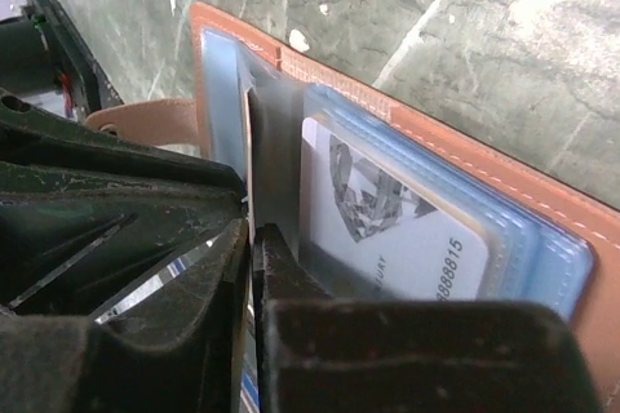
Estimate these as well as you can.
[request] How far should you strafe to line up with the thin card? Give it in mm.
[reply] Roughly 25mm right for the thin card.
